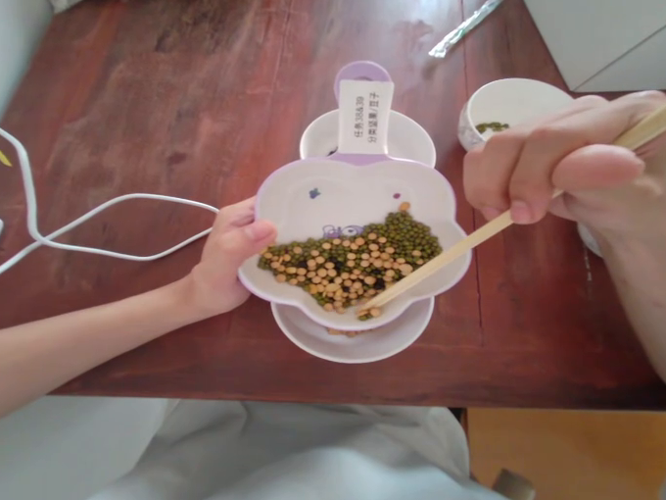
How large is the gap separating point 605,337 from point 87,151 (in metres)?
0.548

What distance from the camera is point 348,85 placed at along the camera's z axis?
5.98 inches

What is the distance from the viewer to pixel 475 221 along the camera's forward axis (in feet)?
1.040

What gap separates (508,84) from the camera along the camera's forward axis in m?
0.277

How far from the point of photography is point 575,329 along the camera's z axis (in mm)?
310

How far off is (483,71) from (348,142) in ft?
1.080

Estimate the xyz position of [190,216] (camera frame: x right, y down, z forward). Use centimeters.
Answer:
(-13.2, -4.1, 28.3)

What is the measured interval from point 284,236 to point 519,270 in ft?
0.791

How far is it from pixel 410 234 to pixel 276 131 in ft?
0.678

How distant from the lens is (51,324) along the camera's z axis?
0.724ft

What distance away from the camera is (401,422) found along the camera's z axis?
408 mm

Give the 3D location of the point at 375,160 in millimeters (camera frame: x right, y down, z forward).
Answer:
(24, -68, 170)

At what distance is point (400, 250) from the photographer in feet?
0.740

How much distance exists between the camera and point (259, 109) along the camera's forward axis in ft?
1.013

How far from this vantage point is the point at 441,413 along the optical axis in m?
0.459

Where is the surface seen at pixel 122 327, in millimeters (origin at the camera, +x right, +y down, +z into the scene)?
(-148, 71, 226)

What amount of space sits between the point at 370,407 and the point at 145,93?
0.551 meters
